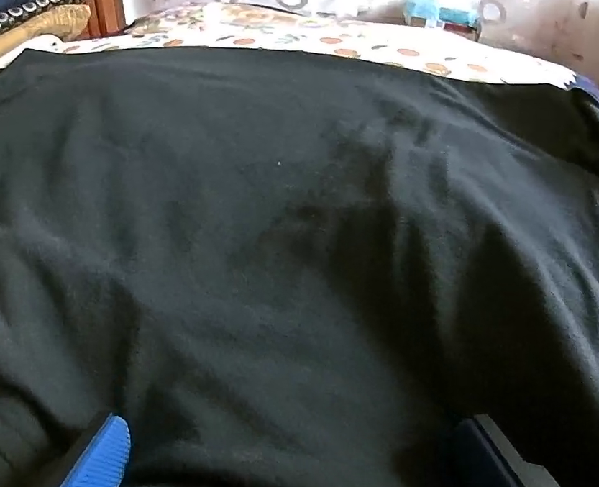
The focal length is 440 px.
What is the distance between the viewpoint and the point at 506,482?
77 mm

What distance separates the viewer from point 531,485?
0.073 meters

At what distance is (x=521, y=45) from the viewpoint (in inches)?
70.61

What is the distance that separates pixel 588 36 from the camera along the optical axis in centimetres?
163.7

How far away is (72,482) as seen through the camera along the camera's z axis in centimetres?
7.1

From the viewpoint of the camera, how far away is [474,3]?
175.8 cm

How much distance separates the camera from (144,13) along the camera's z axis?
213.7 centimetres
